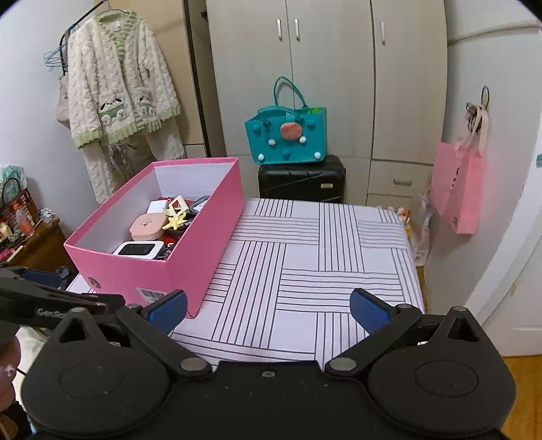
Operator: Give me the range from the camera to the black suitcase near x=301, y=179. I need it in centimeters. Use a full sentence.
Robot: The camera is separated from the black suitcase near x=301, y=179 by 97.5 cm.
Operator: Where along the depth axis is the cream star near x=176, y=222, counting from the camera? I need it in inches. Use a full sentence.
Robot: The camera is separated from the cream star near x=176, y=222 by 17.3 in.
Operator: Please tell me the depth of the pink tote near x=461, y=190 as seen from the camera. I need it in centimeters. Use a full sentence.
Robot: From the lens, the pink tote near x=461, y=190 is about 63.7 cm away.
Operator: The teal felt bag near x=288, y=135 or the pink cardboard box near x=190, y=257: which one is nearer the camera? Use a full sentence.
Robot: Of the teal felt bag near x=288, y=135 and the pink cardboard box near x=190, y=257, the shallower in depth is the pink cardboard box.
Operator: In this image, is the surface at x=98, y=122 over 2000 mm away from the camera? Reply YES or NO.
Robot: NO
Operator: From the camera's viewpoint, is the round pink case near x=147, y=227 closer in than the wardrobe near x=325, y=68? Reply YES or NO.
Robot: YES
